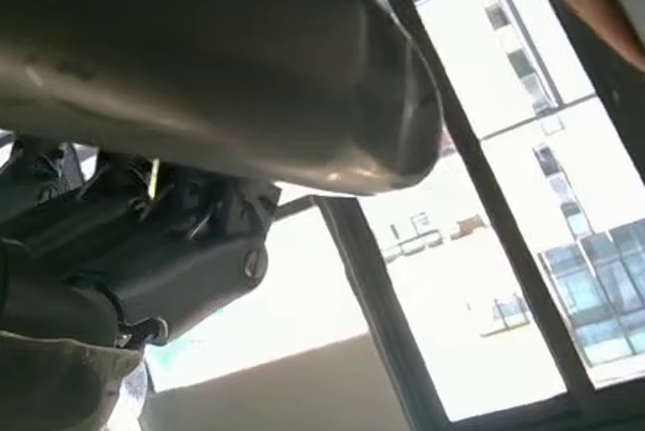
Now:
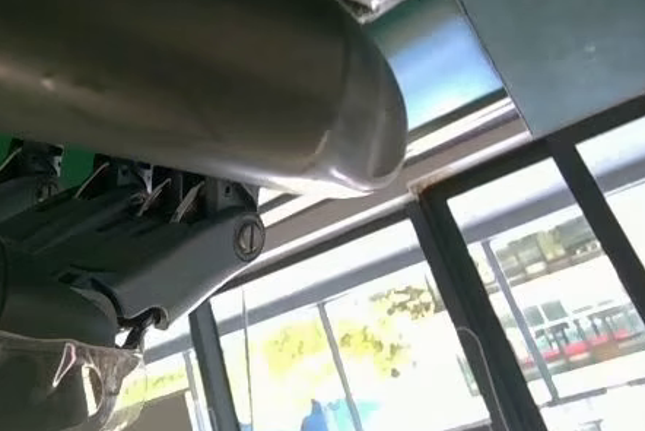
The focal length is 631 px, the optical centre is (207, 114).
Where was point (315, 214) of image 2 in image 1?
hidden
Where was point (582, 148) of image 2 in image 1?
out of view
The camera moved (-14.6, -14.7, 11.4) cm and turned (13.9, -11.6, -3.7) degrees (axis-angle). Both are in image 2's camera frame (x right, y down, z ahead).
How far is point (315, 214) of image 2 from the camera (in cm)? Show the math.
Same point in image 1: hidden, so can't triangulate
Estimated depth: about 322.3 cm
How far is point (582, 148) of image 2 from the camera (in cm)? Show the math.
Same point in image 1: out of view, so can't triangulate
Estimated depth: about 283.9 cm
